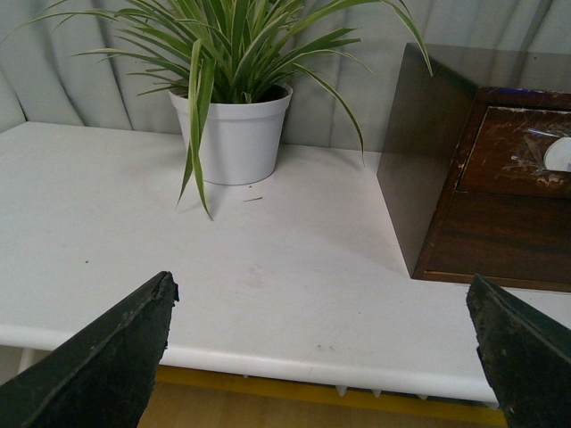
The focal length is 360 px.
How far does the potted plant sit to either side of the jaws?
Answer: 0.097 meters left
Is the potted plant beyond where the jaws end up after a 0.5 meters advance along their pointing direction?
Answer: no
